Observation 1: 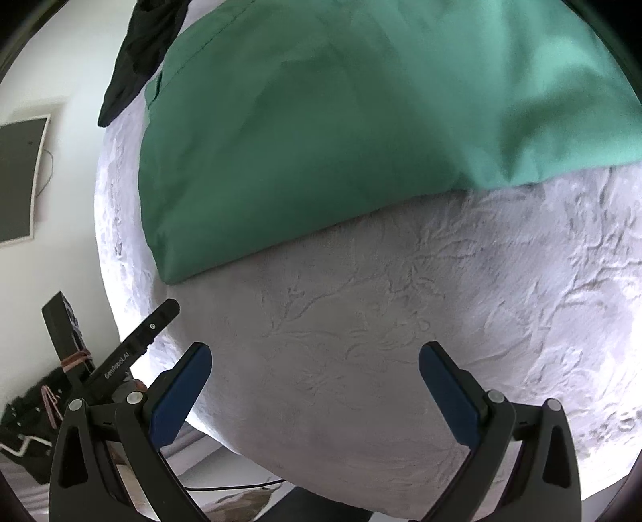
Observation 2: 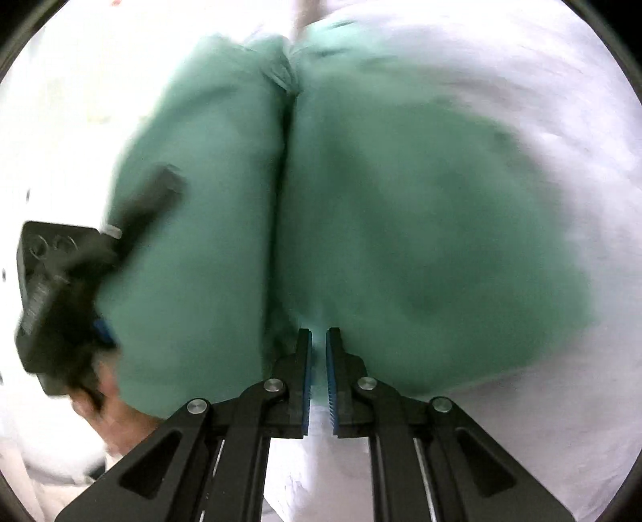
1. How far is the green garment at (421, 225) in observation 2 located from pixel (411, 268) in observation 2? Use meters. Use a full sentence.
Taking depth into account, the green garment at (421, 225) in observation 2 and pixel (411, 268) in observation 2 are 0.02 metres apart.
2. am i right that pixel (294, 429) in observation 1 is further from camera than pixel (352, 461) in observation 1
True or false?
True.
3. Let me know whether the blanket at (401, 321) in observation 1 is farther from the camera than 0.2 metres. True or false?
False.
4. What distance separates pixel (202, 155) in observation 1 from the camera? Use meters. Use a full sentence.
The picture puts pixel (202, 155) in observation 1 at a depth of 0.16 metres.
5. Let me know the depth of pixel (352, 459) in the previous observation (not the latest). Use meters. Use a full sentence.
In camera coordinates, pixel (352, 459) in the previous observation (not the latest) has a depth of 0.16 metres.
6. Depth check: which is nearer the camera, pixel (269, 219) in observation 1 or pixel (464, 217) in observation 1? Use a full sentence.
From the camera's viewpoint, the closer of pixel (269, 219) in observation 1 and pixel (464, 217) in observation 1 is pixel (464, 217) in observation 1.
